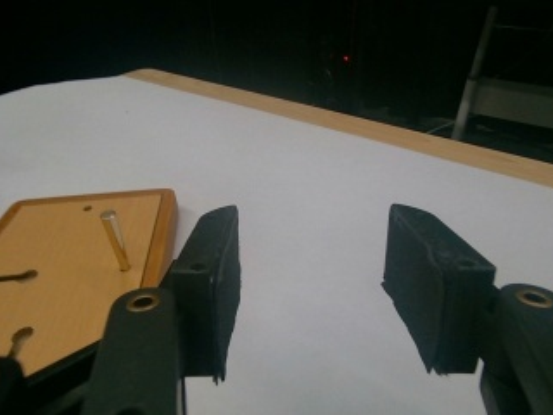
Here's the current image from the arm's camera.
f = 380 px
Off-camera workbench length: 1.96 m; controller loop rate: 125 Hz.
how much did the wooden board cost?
Can't tell from the photo.
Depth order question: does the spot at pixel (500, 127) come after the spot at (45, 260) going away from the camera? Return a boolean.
True
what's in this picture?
Two dark gripper fingers over a white-covered table, with a wooden board holding a metal pin on the left and a dark background behind.
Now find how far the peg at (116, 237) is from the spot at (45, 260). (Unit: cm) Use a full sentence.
The estimated distance from the peg at (116, 237) to the spot at (45, 260) is 6.0 centimeters.
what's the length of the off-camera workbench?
The off-camera workbench is 1.96 m long.
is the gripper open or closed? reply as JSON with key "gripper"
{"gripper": "open"}
